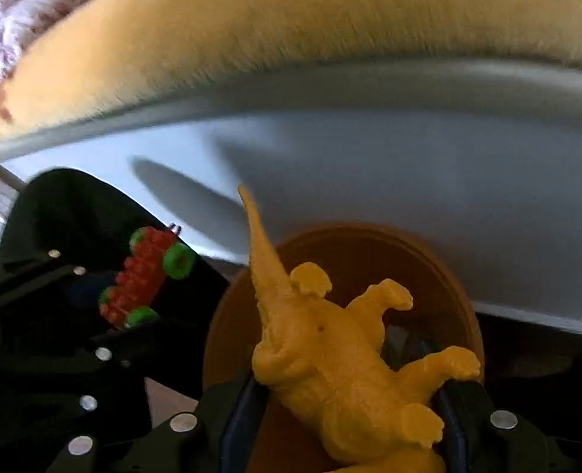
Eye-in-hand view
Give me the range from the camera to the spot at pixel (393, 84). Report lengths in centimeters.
12.7 centimeters.
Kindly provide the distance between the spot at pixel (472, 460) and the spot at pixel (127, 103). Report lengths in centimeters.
About 21.3 centimeters.
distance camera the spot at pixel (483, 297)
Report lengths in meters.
It's about 0.359 meters away.
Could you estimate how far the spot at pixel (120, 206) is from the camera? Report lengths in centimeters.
That's 27.5 centimeters.
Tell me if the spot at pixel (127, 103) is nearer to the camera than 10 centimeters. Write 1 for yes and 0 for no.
0
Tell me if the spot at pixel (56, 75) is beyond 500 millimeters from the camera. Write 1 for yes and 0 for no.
0
